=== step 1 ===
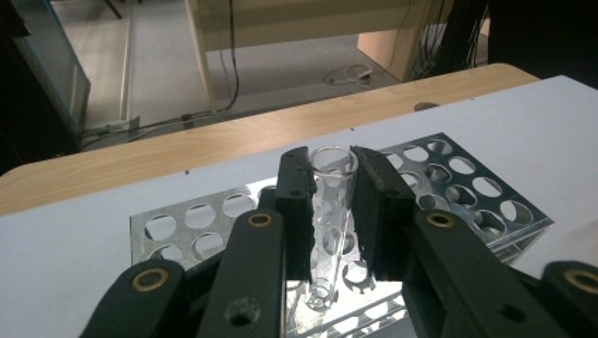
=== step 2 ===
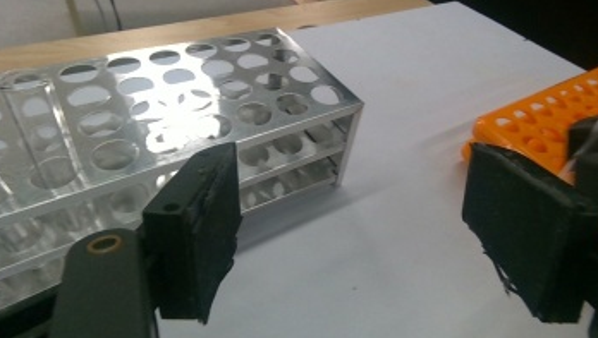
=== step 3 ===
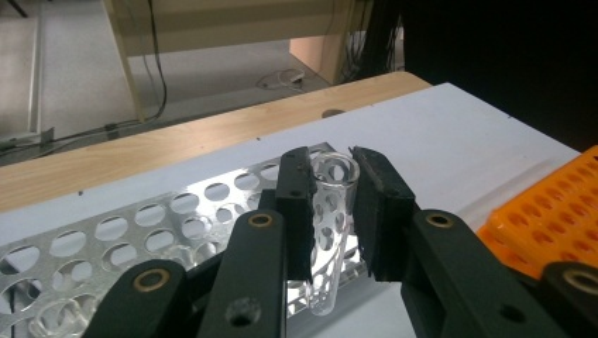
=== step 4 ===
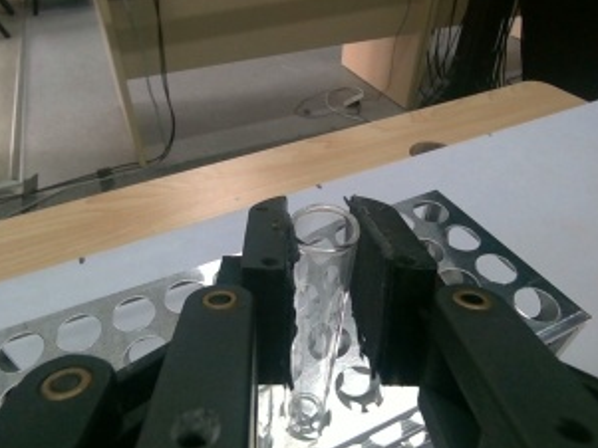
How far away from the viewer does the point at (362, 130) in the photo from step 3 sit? Approx. 0.430 meters.
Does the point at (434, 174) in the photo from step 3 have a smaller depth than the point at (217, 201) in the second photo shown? No.
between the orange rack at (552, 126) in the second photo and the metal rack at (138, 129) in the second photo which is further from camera The orange rack.
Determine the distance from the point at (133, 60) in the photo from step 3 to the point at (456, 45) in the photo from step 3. Approx. 1.359 meters.
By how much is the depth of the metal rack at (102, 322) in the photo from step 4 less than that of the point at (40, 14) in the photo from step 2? 1.586 meters.
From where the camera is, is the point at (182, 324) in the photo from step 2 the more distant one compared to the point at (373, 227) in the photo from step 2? No.
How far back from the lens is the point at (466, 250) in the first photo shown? Approx. 0.064 meters.
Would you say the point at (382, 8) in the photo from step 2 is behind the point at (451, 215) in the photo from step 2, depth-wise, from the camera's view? Yes.
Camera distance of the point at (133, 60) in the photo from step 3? Approx. 1.365 meters.
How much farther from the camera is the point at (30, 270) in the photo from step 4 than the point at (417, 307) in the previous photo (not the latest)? 0.251 meters.
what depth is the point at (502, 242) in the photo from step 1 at Approx. 0.180 meters.
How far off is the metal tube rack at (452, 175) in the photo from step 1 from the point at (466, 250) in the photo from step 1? Approx. 0.170 meters.
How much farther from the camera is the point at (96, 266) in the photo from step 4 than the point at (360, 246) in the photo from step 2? 0.068 meters.
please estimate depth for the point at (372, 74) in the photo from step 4 Approx. 2.028 meters.
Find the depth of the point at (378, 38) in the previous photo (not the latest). Approx. 1.396 meters.
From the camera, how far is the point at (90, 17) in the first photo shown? Approx. 2.767 meters.
